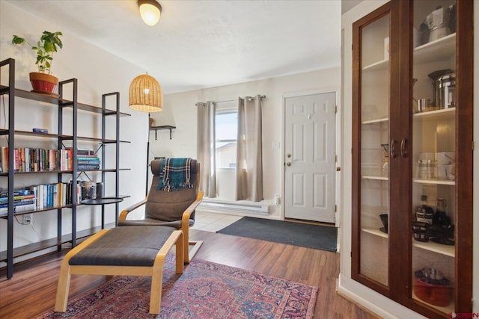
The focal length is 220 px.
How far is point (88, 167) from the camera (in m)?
2.479
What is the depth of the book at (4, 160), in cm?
181.4
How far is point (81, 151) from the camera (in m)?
2.463
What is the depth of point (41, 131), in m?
2.059
